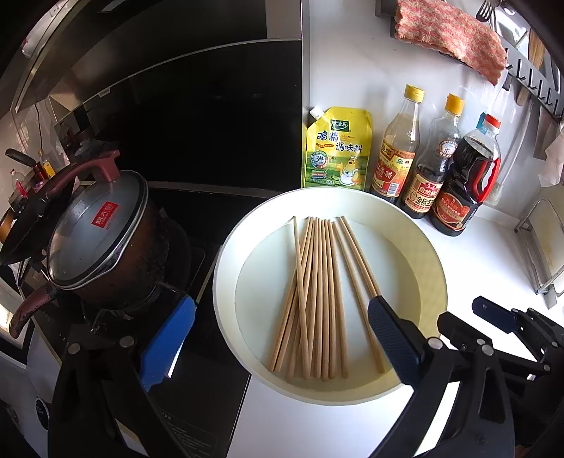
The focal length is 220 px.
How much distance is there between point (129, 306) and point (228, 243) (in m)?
0.165

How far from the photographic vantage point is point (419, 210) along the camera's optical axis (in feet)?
1.184

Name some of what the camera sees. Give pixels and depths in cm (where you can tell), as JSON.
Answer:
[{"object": "round white dish", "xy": [435, 267], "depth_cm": 23.6}, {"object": "cloth", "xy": [451, 38]}, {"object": "lidded pot", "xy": [102, 233], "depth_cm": 16.6}]

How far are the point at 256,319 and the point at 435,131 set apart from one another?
0.394 metres

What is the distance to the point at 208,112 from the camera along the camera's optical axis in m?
0.312

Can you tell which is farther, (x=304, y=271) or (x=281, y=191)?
(x=281, y=191)

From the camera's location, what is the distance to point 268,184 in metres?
0.412

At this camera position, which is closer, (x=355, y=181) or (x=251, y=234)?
(x=251, y=234)

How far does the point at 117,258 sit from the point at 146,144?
0.350 m

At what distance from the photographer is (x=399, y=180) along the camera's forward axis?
13.28 inches

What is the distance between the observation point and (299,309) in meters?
0.252

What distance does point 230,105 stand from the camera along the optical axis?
0.296 meters

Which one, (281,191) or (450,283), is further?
(281,191)

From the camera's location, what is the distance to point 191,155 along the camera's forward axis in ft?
1.293

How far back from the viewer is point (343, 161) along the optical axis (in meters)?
0.391

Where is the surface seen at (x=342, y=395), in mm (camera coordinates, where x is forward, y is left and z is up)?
(169, -62, -162)

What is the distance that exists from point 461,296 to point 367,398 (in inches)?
10.86

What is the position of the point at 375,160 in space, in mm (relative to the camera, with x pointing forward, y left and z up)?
(381, -186, 149)
